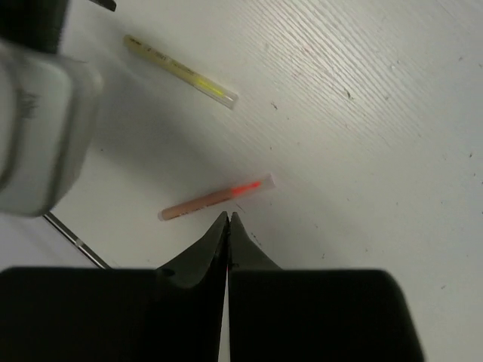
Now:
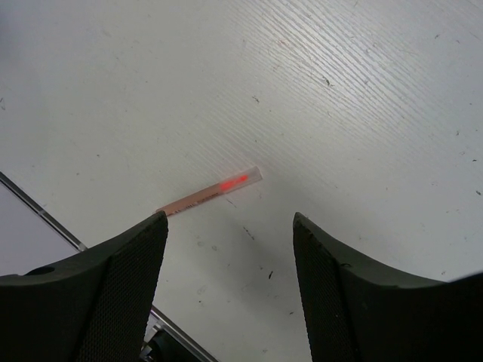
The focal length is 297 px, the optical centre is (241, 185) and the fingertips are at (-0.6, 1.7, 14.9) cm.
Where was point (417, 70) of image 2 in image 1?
[438, 91]
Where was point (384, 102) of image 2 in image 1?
[403, 120]
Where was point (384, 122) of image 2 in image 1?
[401, 139]
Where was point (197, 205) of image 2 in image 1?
[205, 208]
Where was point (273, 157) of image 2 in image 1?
[287, 165]
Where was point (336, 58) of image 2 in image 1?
[359, 71]
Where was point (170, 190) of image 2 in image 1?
[179, 191]
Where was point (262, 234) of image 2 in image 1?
[268, 240]
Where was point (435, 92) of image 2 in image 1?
[453, 114]
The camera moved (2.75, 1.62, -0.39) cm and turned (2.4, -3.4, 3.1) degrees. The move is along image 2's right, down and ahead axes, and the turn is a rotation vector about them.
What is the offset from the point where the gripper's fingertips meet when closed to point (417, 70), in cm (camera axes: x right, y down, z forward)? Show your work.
Match in image 1: (438, 91)
Lens distortion: small
With the camera's turn undone = (438, 91) rotated by (-2.4, 3.4, -3.1) degrees = (456, 90)
Disparity in x = 456 − 417 = 39 px
Pixels from centre = 456 − 241 = 215 px
Depth = (focal length × move right − pixels from centre × move ahead) ÷ disparity = (297 × 2.75 − 215 × (-0.39)) ÷ 39 = (816.75 − (-83.85)) ÷ 39 = 900.6 ÷ 39 = 23.1 cm
Right of the camera ≈ 13.9 cm
Down from the camera ≈ -9.1 cm
Offset = (right, down, depth) − fingertips = (13.9, -9.1, 23.1) − (-0.6, 1.7, 14.9) = (14.5, -10.8, 8.2) cm
Between the fingers? no
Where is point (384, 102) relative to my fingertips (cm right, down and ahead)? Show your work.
Match in image 1: (403, 120)
Lens distortion: small
With the camera's turn undone = (403, 120) rotated by (-2.4, 3.4, -3.1) degrees = (421, 122)
Disparity in x = 421 − 384 = 37 px
Pixels from centre = 421 − 241 = 180 px
Depth = (focal length × move right − pixels from centre × move ahead) ÷ disparity = (297 × 2.75 − 180 × (-0.39)) ÷ 37 = (816.75 − (-70.2)) ÷ 37 = 886.95 ÷ 37 = 24.0 cm
Right of the camera ≈ 11.7 cm
Down from the camera ≈ -6.8 cm
Offset = (right, down, depth) − fingertips = (11.7, -6.8, 24.0) − (-0.6, 1.7, 14.9) = (12.3, -8.5, 9.1) cm
Between the fingers? no
